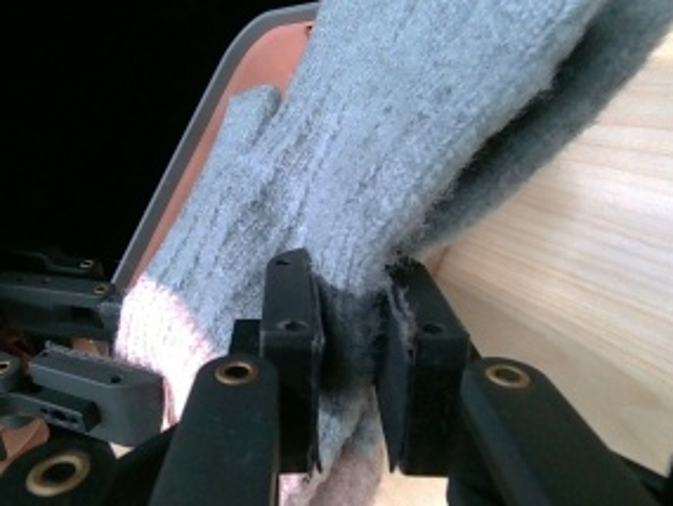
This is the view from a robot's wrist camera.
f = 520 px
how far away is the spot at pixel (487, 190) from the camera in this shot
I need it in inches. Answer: 3.7 inches
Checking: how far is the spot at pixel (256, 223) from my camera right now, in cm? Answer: 12.8 centimetres
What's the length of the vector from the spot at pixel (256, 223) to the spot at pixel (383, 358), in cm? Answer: 5.5 centimetres
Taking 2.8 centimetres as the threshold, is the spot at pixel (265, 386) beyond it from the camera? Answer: yes
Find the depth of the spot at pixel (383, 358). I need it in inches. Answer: 3.5 inches
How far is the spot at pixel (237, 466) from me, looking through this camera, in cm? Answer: 5.2 centimetres
